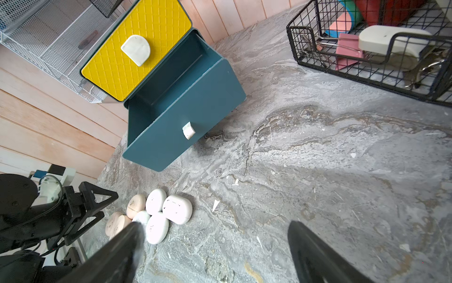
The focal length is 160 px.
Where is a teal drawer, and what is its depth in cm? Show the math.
Location: (192, 90)
Endpoints: (128, 159), (224, 58)
Size in the image = sqrt((224 - 128)^2 + (159 - 58)^2) = 139 px
Physical size ≈ 18.0 cm
Distance from the camera = focal length * physical size / size in the image = 160 * 18.0 / 139 = 20.7 cm
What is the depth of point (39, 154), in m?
0.521
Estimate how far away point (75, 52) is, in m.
0.538
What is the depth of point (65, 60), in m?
0.518
